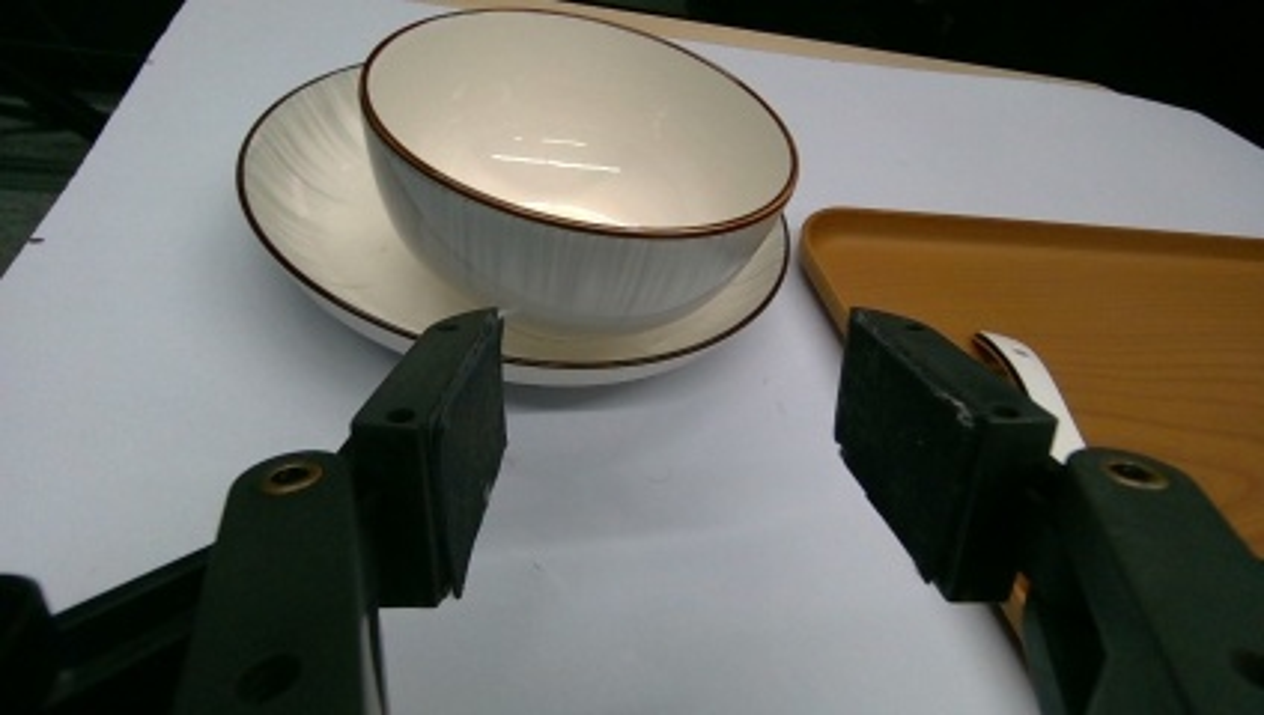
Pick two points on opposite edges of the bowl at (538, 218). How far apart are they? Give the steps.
True span ≈ 9.7 cm
Edges: (368, 133), (780, 216)
Span in the image = √((780 - 368)² + (216 - 133)²) = 420 px
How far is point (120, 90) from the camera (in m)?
1.291
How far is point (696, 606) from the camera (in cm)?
15.2
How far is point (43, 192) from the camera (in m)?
1.093
